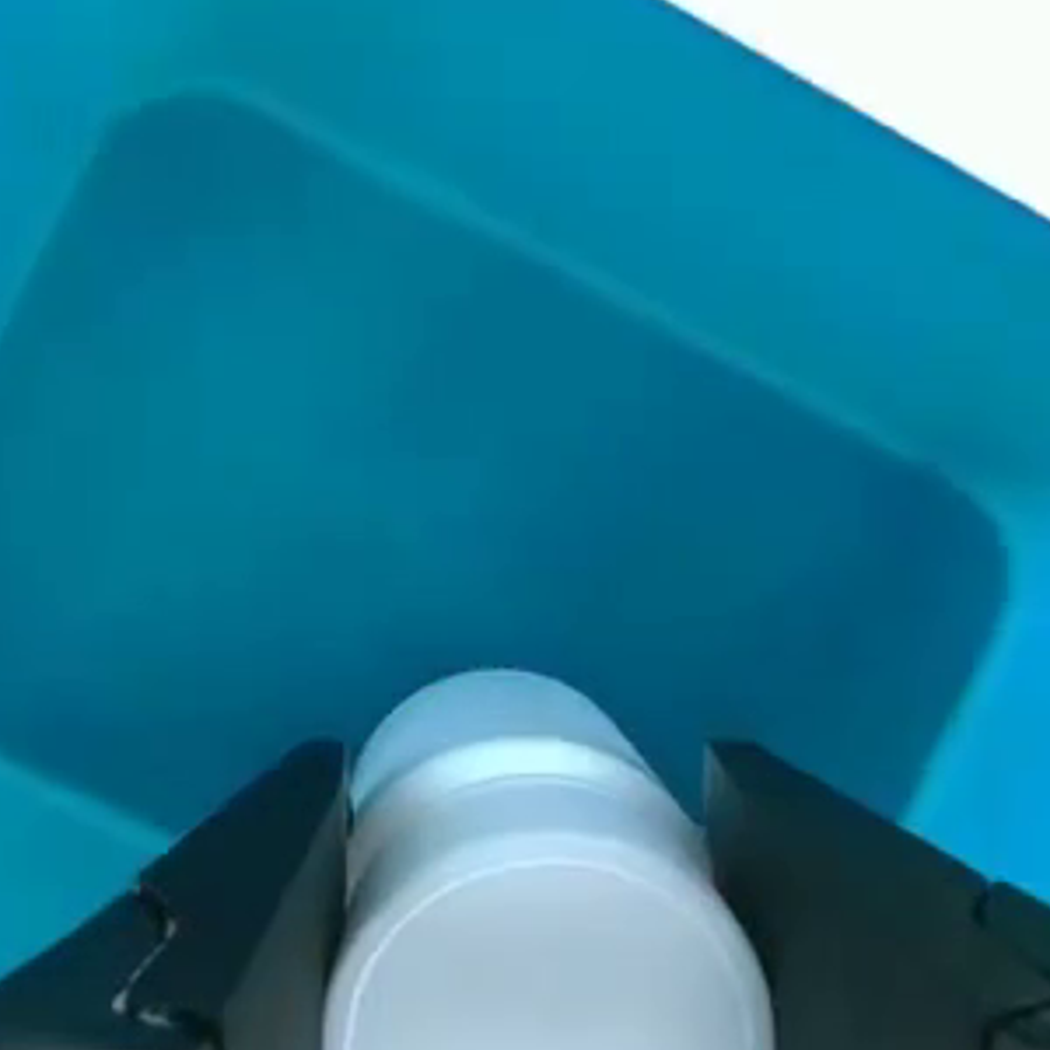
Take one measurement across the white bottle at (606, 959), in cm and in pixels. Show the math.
Physical size ~ 3.1 cm
Opposite edges: (341, 959), (754, 959)
Size in the image = 754 - 341 = 413 px
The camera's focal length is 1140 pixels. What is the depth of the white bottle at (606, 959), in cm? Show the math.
Distance from the camera = focal length * physical size / size in the image = 1140 * 3.1 / 413 = 8.6 cm
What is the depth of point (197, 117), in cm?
17.3
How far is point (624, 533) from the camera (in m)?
0.182
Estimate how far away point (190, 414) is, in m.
0.175
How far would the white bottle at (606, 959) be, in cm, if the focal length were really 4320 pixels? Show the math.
Distance from the camera = focal length * physical size / size in the image = 4320 * 3.1 / 413 = 32.4 cm
